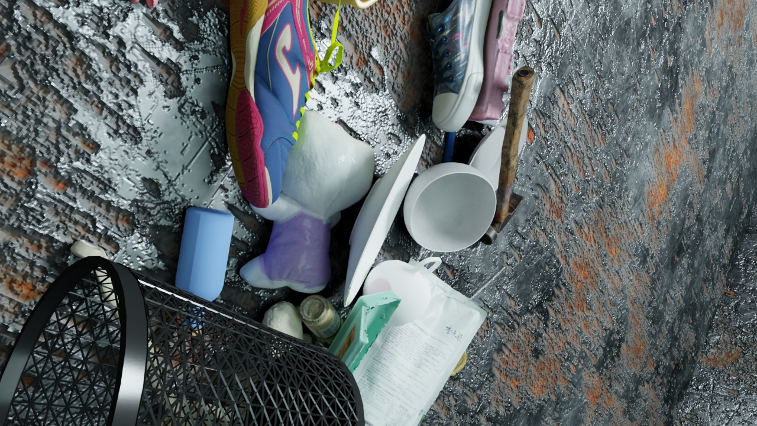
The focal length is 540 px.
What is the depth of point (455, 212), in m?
0.756
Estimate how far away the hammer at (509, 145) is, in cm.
83.2
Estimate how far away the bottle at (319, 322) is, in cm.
67.5
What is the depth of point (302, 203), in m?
0.581
